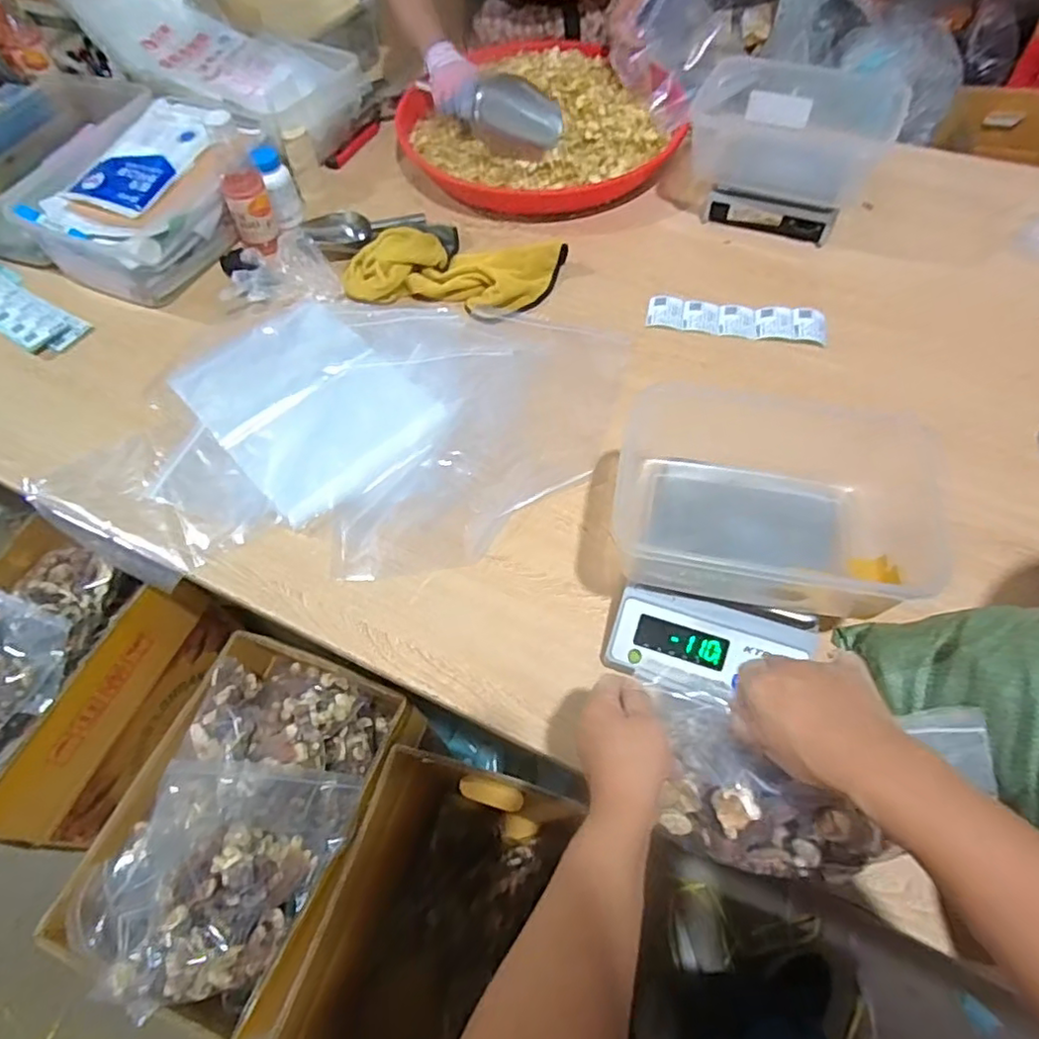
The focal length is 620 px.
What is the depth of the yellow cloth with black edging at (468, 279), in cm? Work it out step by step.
Endpoints: (347, 263), (555, 283)
Physical size: about 31.8 cm
Size in pixels = sqrt((555 - 347)^2 + (283 - 263)^2) = 209 px
Depth = focal length * physical size / size in pixels = 620 * 31.8 / 209 = 94.3 cm
